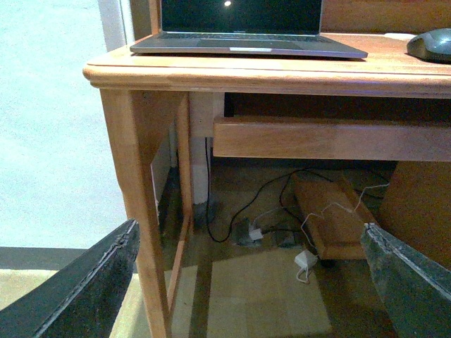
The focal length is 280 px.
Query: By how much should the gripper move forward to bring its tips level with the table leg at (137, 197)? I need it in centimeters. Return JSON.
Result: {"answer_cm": 25.1}
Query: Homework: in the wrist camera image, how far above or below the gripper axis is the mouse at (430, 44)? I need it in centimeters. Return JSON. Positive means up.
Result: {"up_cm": 3.3}
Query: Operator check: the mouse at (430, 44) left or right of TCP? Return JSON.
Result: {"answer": "right"}
